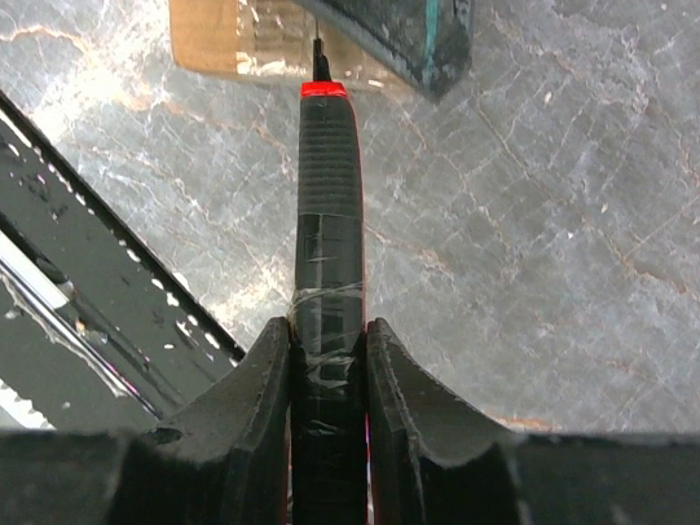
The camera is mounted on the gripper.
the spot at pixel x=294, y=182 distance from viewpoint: 0.309m
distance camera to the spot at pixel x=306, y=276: 0.133m
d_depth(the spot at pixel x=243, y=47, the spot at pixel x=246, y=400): 0.088m
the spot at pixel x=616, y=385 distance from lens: 0.359m
